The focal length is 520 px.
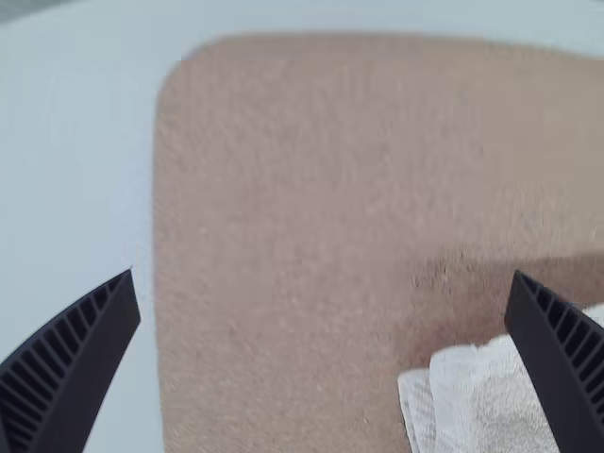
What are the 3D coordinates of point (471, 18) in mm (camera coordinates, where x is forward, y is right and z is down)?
(236, 75, -111)

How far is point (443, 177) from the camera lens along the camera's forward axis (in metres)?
0.227

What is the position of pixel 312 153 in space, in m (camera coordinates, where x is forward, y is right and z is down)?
(0.226, -0.006, -0.036)

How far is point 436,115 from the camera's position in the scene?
0.754ft

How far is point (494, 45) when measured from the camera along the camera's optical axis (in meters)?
0.235

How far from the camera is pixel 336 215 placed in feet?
0.735

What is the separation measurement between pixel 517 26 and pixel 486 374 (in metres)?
0.176

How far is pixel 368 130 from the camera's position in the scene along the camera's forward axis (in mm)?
228

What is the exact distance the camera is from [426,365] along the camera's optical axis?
8.61 inches

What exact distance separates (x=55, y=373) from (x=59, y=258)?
0.501ft

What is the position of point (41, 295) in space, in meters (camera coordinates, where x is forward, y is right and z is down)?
(0.217, -0.139, 0.029)

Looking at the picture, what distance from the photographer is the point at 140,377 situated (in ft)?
0.705

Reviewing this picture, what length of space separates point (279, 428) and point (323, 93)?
150 millimetres

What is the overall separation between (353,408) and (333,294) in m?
0.051

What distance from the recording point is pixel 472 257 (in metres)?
0.225

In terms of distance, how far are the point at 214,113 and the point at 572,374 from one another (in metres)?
0.188

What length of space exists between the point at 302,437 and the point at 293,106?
0.483 ft

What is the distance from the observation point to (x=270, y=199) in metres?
0.224
